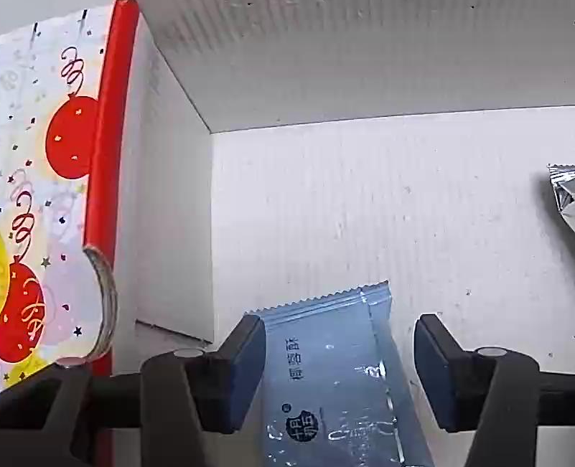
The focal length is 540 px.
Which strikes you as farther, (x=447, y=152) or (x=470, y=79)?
(x=447, y=152)

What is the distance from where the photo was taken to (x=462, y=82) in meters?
0.212

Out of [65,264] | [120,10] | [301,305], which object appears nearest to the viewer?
[120,10]

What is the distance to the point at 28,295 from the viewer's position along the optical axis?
0.249m

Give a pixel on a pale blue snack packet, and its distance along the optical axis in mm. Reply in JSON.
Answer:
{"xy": [339, 389], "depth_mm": 188}

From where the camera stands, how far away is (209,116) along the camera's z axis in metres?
0.236

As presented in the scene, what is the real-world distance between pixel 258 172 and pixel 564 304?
148mm

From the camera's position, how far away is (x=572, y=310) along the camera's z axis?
204 mm

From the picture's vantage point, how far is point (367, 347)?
0.195m

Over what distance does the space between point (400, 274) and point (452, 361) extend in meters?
0.114

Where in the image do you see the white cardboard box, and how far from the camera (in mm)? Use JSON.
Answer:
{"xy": [418, 45], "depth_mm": 191}

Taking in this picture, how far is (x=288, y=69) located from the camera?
0.673 feet

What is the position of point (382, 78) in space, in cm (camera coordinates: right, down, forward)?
(3.9, -6.4, 21.2)

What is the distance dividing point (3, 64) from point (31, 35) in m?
0.026

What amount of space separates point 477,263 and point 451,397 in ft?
0.407

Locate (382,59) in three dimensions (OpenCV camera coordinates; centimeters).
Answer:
(3.6, -6.8, 20.0)

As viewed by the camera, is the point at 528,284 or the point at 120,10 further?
the point at 528,284

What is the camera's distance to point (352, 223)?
9.10 inches

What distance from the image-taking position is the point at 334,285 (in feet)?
0.740
